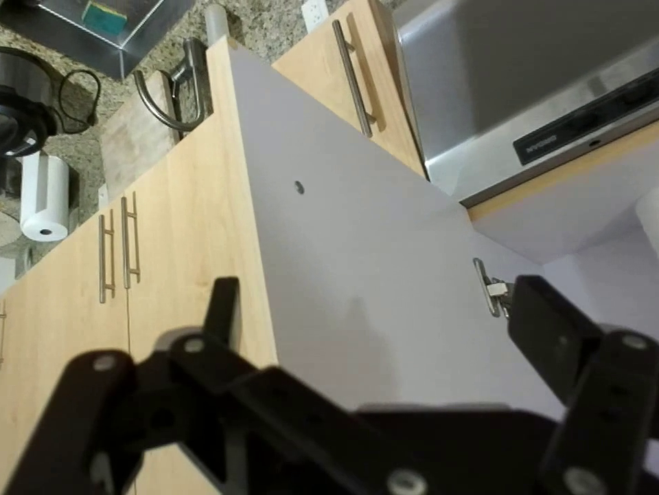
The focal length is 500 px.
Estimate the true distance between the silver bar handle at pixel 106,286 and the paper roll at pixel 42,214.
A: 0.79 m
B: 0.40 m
A: 0.79 m
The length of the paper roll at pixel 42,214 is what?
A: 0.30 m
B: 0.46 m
A: 0.30 m
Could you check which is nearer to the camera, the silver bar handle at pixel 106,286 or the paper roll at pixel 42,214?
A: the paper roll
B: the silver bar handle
B: the silver bar handle
